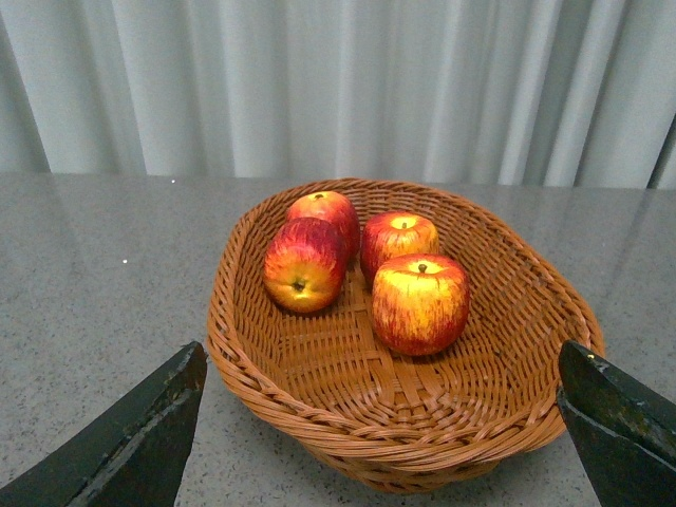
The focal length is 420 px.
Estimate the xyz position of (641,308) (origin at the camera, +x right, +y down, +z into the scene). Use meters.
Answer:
(0.274, 0.044, 0.377)

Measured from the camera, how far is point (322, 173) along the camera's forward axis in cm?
68.5

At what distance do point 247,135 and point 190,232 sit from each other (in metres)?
0.223

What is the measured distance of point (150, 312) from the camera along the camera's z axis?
14.05 inches

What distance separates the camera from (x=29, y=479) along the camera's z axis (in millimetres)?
60

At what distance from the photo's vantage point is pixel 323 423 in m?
0.181

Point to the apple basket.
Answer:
(317, 407)

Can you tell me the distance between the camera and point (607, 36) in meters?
0.557

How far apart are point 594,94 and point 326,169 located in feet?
1.320

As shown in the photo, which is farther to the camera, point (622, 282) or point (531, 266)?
point (622, 282)

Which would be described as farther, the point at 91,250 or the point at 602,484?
the point at 91,250

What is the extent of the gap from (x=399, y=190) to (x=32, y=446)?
368 mm

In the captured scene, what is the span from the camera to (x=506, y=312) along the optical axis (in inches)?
12.28

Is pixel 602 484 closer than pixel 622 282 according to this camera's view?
Yes

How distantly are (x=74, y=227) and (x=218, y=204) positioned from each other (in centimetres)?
17.2

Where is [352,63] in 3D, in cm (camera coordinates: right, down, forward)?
(2.0, -27.1, 58.2)

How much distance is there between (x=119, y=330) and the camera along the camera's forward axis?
33.6 cm

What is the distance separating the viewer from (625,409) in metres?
0.077
